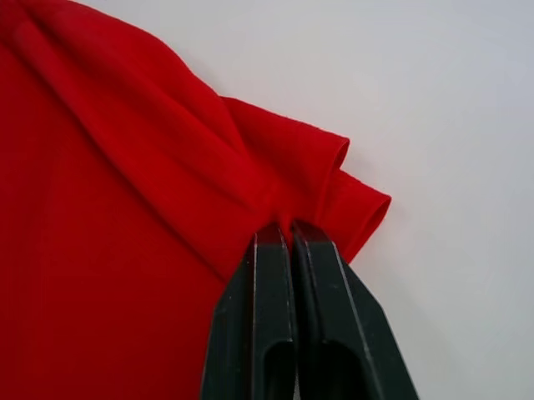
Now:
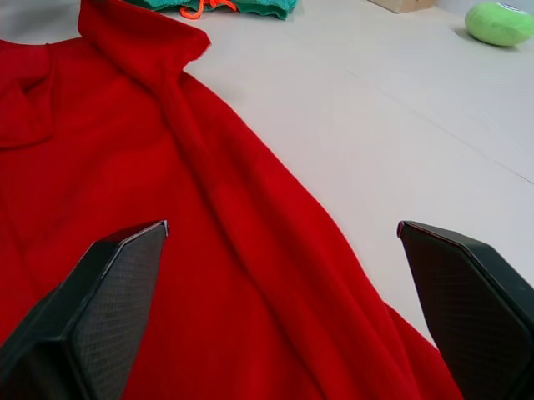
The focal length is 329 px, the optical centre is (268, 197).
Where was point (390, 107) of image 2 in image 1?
out of view
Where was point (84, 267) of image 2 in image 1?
on the gripper
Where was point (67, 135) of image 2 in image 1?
out of view
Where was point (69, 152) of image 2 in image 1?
out of view
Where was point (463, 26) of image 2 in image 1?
out of view
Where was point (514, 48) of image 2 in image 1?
out of view
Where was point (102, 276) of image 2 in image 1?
on the gripper
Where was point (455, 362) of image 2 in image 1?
on the gripper
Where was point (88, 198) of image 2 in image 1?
out of view
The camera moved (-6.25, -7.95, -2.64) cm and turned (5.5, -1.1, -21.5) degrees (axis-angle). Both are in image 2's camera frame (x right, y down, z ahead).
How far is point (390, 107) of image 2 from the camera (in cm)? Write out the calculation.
Match in image 1: out of view, so can't triangulate
Depth by eye ~ 31.9 cm
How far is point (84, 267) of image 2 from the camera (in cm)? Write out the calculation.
Match in image 1: it moves with the camera, so can't triangulate
Depth by eye ~ 6.6 cm
